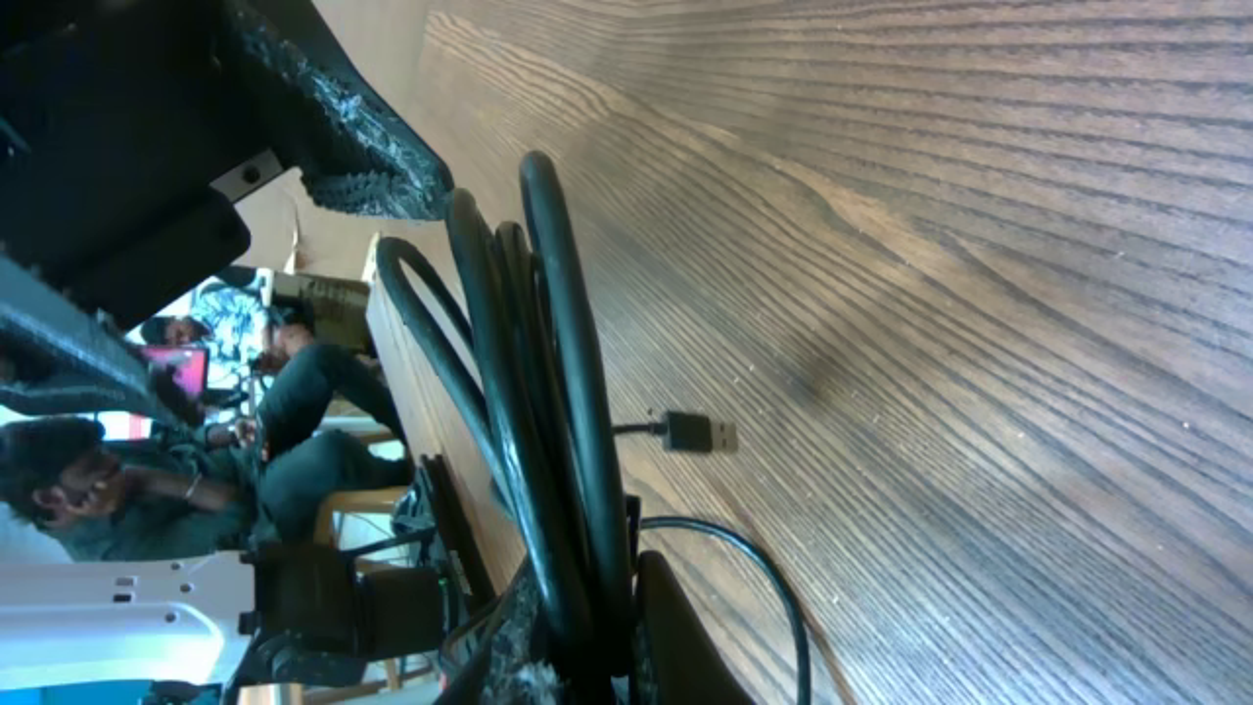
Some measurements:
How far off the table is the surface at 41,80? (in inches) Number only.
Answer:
9.4
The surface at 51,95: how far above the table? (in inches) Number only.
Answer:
9.3
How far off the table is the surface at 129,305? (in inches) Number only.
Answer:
8.7
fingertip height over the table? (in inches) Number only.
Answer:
5.9
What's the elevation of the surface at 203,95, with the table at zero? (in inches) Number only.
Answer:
8.2
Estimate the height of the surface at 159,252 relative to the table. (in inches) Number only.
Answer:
8.5
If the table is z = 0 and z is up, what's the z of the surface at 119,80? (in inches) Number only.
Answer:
8.9
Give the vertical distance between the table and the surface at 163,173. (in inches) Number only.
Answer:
8.5
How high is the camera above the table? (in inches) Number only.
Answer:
8.1
